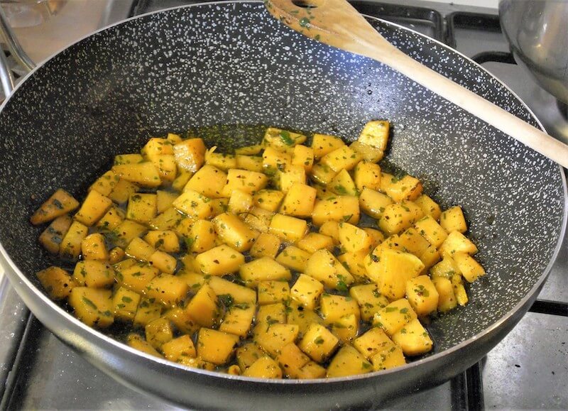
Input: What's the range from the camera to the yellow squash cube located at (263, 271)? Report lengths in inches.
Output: 16.6
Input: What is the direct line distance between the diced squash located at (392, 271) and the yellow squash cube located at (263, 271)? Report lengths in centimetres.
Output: 6.2
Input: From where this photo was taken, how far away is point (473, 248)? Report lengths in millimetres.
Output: 432
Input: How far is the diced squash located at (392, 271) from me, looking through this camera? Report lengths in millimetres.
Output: 415
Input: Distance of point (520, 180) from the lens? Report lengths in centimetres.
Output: 43.0
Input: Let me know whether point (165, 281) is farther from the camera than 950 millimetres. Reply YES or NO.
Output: NO
